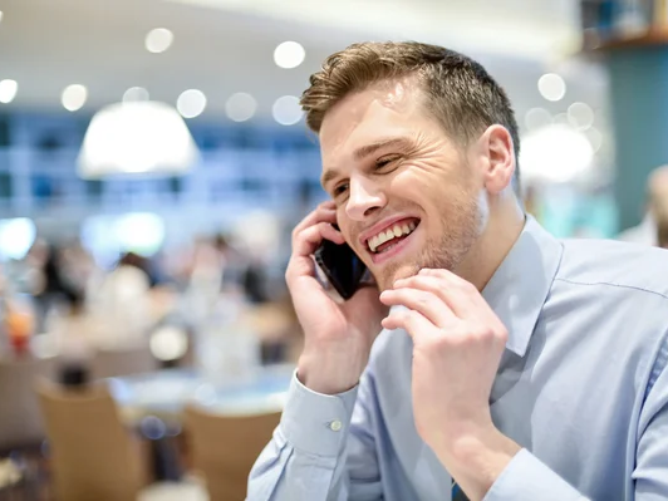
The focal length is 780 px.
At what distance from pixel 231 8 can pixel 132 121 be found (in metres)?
2.15

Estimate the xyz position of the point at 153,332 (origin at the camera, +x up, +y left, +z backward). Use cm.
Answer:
(-62, 137, -595)

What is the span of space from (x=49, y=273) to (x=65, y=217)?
407 centimetres

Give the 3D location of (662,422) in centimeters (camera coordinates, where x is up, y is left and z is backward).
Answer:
(-22, -41, -97)

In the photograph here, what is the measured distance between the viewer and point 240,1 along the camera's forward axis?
21.0 ft

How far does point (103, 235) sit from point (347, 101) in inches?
467

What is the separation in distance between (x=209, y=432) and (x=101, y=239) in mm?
10301

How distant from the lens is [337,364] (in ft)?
4.16

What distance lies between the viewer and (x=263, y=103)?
11885mm

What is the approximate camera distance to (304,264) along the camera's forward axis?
1435 mm

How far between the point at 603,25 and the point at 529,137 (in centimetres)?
415

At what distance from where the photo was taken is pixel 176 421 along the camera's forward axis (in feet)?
12.1

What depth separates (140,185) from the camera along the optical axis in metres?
12.9

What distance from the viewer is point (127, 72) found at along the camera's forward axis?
8612 millimetres

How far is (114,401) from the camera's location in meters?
3.26

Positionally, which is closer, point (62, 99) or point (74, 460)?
point (74, 460)

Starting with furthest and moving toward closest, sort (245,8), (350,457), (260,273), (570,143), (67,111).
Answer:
1. (67,111)
2. (260,273)
3. (570,143)
4. (245,8)
5. (350,457)

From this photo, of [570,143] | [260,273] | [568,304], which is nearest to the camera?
[568,304]

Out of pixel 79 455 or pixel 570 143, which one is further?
pixel 570 143

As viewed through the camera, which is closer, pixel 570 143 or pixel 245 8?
pixel 245 8

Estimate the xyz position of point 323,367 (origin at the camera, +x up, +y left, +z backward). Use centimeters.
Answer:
(-19, 2, -127)

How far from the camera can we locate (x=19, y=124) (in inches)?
459

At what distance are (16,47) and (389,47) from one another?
2034mm
